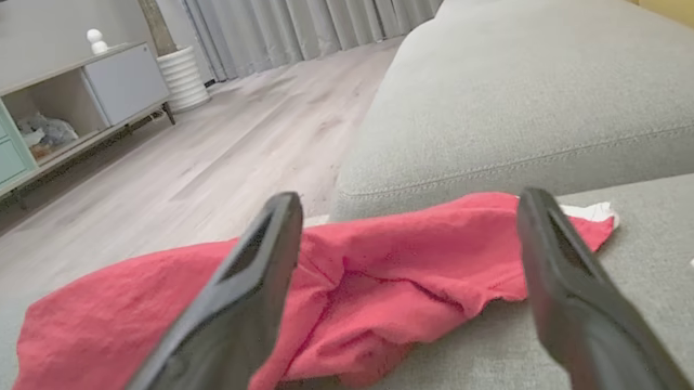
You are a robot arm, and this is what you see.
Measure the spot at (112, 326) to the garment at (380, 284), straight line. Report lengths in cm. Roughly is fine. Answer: Approximately 12 cm
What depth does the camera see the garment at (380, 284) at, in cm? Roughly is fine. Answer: Approximately 28 cm
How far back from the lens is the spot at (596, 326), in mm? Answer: Approximately 72 mm
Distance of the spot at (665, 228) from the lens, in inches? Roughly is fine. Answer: Approximately 12 in
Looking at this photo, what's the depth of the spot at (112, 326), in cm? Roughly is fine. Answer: Approximately 25 cm
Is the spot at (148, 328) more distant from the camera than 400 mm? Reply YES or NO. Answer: NO
